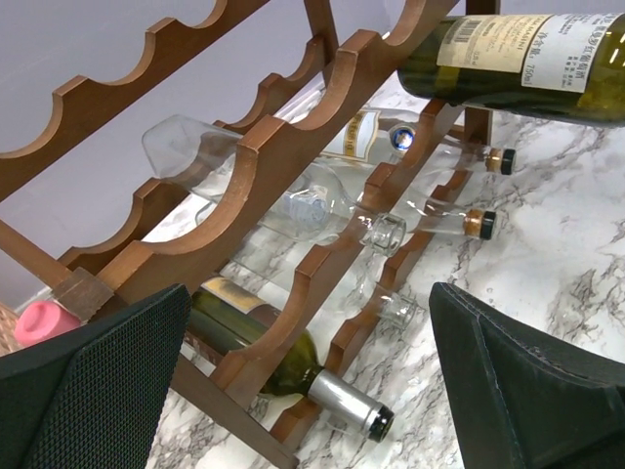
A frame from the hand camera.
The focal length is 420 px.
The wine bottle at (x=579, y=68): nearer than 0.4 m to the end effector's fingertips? Yes
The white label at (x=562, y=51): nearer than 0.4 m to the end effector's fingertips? Yes
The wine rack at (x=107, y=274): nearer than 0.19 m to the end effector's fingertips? Yes
